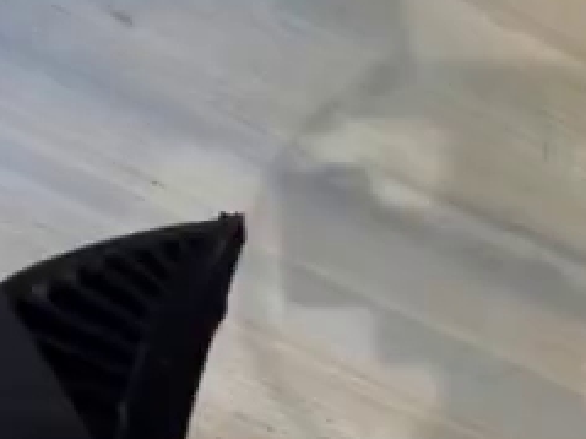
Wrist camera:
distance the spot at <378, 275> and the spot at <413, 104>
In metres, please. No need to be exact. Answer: 0.08 metres.
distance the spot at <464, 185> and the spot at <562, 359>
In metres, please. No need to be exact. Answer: 0.10 metres.
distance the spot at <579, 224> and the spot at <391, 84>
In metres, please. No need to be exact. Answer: 0.11 metres.
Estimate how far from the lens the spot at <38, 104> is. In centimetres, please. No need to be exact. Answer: 43 centimetres.
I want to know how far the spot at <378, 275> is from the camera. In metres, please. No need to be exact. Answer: 0.43 metres.
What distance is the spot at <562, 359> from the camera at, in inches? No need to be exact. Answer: 17 inches.
